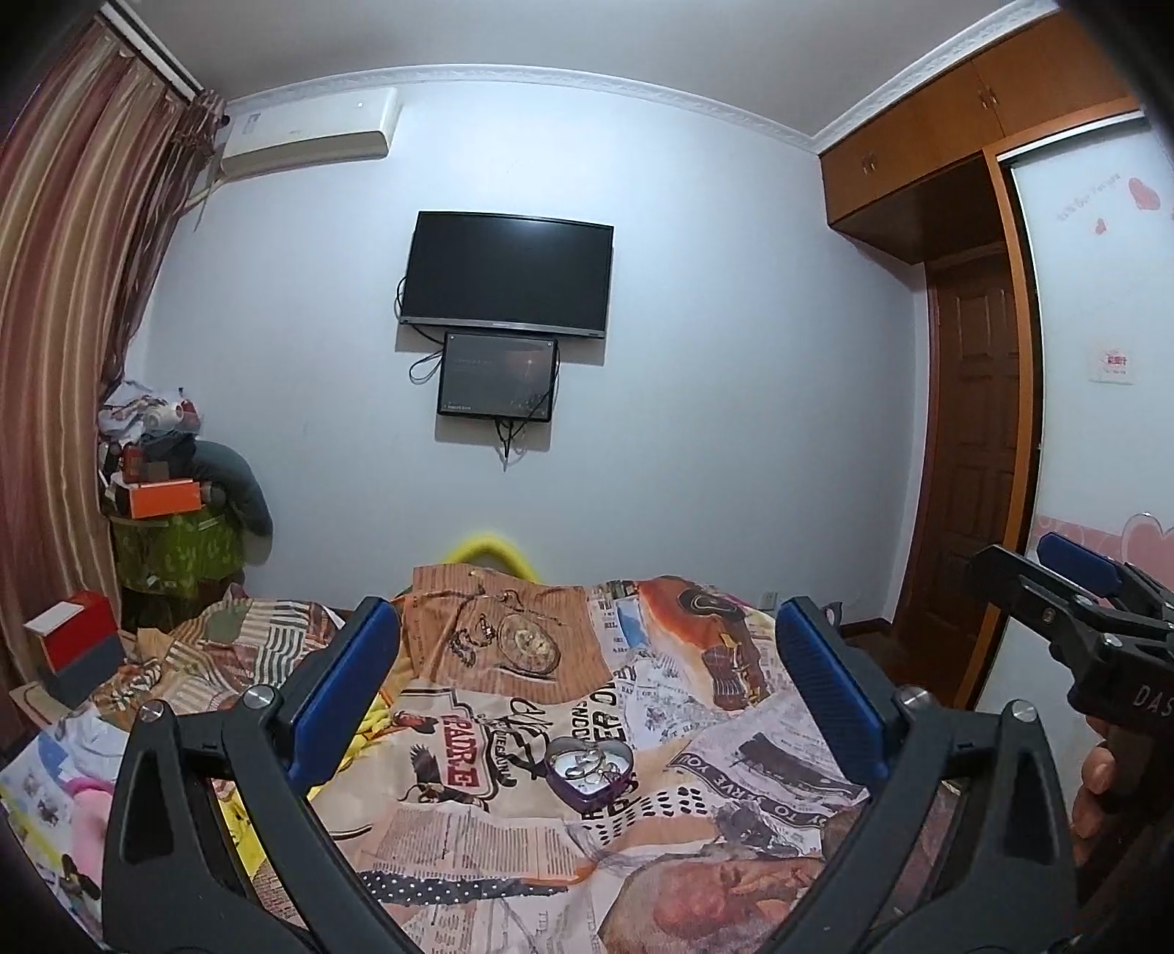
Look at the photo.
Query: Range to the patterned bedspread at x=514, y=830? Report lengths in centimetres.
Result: It's about 34cm away.
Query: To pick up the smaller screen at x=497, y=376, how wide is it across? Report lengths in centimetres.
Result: Just about 39cm.
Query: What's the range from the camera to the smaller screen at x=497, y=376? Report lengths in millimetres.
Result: Estimated at 1486mm.
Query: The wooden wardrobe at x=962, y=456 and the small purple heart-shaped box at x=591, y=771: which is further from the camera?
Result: The farther one is the wooden wardrobe.
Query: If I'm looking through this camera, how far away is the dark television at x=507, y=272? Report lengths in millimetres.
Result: Its depth is about 1452mm.
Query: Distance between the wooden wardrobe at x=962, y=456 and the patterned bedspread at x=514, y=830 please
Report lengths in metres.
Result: Best guess: 2.24m.
